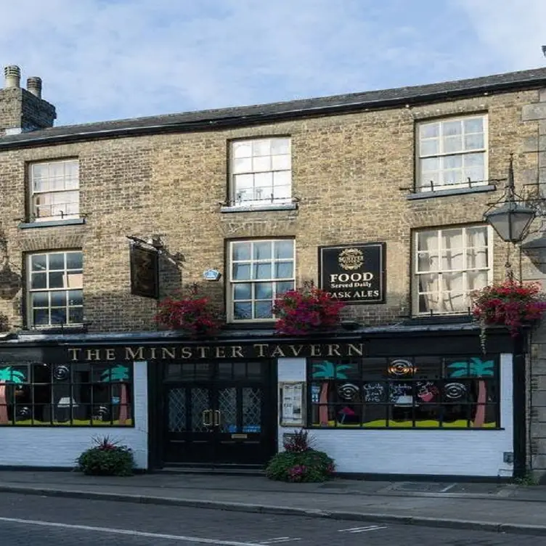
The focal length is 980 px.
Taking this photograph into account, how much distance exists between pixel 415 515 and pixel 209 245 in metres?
8.17

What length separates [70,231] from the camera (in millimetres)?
21125

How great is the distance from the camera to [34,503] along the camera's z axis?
16141 millimetres

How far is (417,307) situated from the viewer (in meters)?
18.8

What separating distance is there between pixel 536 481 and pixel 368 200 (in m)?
6.11

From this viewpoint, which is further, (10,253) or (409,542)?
(10,253)

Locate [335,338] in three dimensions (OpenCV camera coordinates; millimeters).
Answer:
(1213, 1269, 18984)

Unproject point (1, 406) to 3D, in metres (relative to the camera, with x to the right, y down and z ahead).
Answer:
(-5.94, 2.92, 21.53)

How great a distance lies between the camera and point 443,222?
18.5 meters

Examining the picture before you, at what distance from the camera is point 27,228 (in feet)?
70.2

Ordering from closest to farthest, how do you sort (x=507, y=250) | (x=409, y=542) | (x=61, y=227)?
1. (x=409, y=542)
2. (x=507, y=250)
3. (x=61, y=227)

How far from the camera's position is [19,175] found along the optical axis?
21.6 m

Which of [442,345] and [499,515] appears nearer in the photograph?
[499,515]

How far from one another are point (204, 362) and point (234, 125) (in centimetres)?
490

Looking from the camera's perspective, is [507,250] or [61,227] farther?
[61,227]

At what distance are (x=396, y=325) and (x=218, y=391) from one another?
13.1ft

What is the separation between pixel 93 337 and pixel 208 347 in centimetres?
259

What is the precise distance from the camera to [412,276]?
61.7 ft

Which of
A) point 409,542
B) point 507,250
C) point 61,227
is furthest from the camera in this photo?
point 61,227

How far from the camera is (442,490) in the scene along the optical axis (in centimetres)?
1723

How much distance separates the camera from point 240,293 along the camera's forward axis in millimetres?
20078

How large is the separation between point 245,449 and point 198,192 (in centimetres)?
534

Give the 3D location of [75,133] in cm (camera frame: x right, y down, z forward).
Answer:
(-425, -299, 2112)
